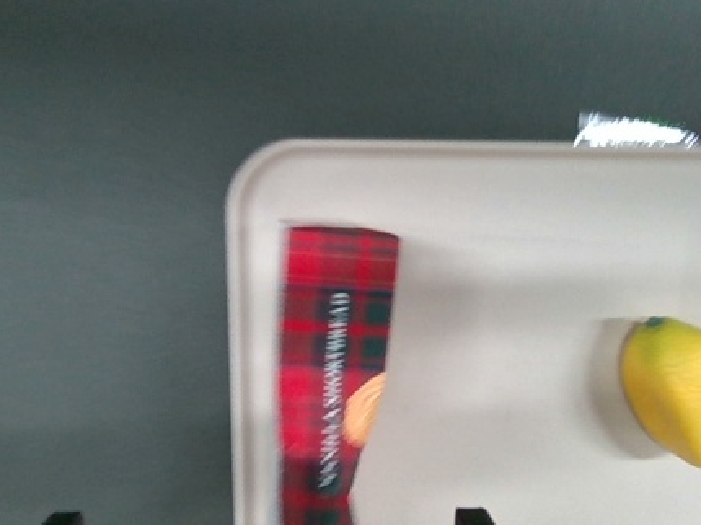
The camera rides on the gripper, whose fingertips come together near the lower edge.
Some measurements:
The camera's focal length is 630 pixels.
- gripper tip distance to the tray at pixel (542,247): 239mm
